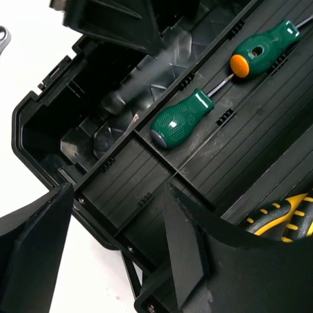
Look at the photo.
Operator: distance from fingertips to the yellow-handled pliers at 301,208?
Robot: 11.4 centimetres
